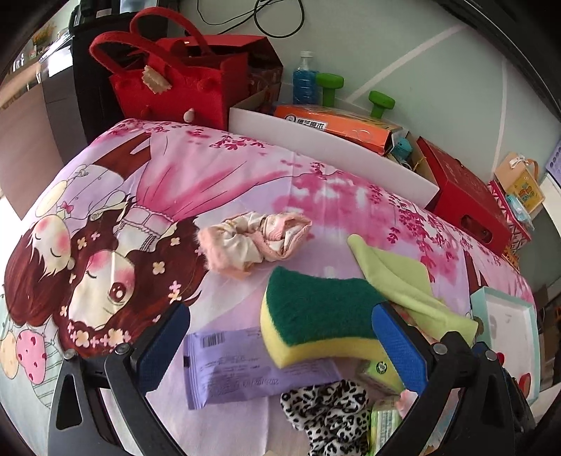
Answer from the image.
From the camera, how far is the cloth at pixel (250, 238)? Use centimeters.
18.3 centimeters
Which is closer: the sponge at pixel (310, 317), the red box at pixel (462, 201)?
the sponge
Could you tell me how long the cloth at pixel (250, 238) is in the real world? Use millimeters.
93 millimeters
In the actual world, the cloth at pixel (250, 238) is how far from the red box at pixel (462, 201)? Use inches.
18.7 inches
